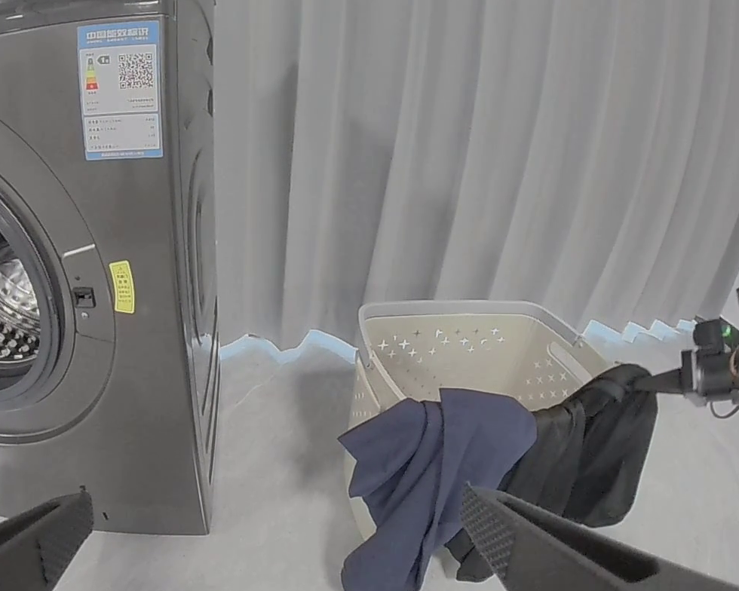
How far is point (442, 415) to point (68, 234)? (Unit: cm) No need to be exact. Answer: about 43 cm
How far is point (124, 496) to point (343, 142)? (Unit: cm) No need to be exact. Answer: about 86 cm
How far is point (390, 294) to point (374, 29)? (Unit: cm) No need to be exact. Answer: about 67 cm
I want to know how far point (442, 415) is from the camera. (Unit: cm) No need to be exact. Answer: about 43 cm
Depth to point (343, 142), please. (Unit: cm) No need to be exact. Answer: about 92 cm
